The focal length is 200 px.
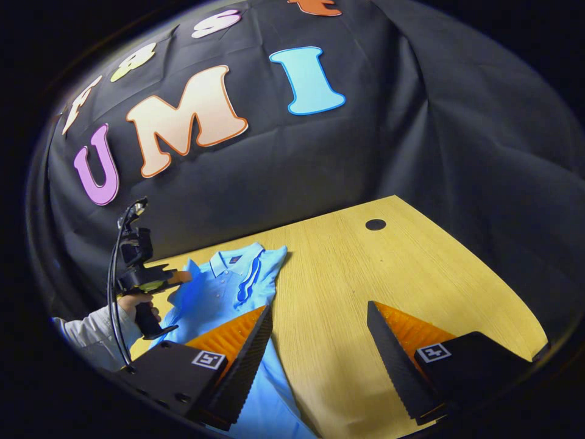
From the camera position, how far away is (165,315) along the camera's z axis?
0.331 metres

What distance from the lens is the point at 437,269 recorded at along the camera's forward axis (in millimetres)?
270

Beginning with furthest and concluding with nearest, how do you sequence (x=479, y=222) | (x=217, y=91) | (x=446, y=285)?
(x=479, y=222) > (x=217, y=91) > (x=446, y=285)

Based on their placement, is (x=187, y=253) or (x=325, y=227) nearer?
(x=325, y=227)

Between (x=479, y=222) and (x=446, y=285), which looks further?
(x=479, y=222)

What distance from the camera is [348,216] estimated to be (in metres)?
0.547

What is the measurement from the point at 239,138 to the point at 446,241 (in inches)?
23.08

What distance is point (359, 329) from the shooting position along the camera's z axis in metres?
0.233

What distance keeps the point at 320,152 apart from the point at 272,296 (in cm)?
43.4

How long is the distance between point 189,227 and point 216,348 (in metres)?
0.595

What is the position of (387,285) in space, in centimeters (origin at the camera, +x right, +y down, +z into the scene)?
(16.2, 12.9, 29.0)

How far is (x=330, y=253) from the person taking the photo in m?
0.420

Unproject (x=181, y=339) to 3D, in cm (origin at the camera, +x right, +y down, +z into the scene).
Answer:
(-24.2, 27.3, 27.8)

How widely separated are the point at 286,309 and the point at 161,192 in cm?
53.2

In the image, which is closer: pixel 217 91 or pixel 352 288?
pixel 352 288

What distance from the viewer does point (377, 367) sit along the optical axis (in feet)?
0.539

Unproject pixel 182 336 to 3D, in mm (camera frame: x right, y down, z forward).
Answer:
(-242, 269, 286)

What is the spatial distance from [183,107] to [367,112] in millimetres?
540

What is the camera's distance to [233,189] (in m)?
0.544

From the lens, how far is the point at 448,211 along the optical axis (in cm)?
65.1

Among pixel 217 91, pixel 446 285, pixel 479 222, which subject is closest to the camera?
pixel 446 285

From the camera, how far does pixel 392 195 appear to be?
62.4 centimetres

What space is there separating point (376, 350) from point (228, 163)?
574 millimetres
